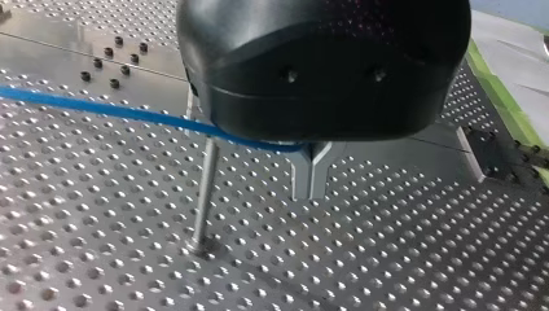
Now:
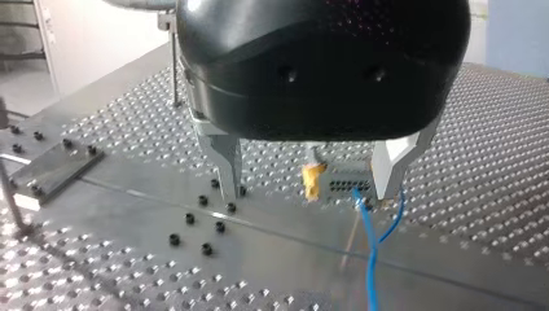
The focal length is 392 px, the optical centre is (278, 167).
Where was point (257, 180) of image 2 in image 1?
[159, 42]
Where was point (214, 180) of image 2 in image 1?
[120, 39]
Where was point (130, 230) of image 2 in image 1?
[46, 68]
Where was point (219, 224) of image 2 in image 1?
[126, 68]
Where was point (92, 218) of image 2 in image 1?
[10, 59]
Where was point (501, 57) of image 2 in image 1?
out of view
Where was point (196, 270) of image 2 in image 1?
[108, 96]
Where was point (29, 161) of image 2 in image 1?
out of view
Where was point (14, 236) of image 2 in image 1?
out of view
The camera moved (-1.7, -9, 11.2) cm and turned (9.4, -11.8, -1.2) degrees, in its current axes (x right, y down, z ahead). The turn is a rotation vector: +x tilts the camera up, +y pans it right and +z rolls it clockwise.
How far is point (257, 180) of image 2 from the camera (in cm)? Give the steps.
Same point in image 1: (159, 42)
Lens distortion: small
With the camera's turn undone = (159, 42) rotated by (-9.4, 11.8, 1.2) degrees = (248, 112)
Shift in y = 112 - 180 = -68 px
Pixels from centre = 112 - 167 = -55 px
Depth = (focal length * move down - pixels from centre * move ahead) / shift = (392 * (-9) - (-55) * 11.2) / (-68) = (-3528 - (-616)) / (-68) = -2912 / (-68) = 42.8 cm
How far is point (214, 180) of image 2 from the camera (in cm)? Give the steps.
Same point in image 1: (120, 39)
Lens distortion: small
With the camera's turn undone = (120, 39) rotated by (-9.4, 11.8, 1.2) degrees = (214, 110)
Shift in y = 110 - 180 = -70 px
Pixels from centre = 110 - 167 = -57 px
Depth = (focal length * move down - pixels from centre * move ahead) / shift = (392 * (-9) - (-57) * 11.2) / (-70) = (-3528 - (-638.4)) / (-70) = -2889.6 / (-70) = 41.3 cm
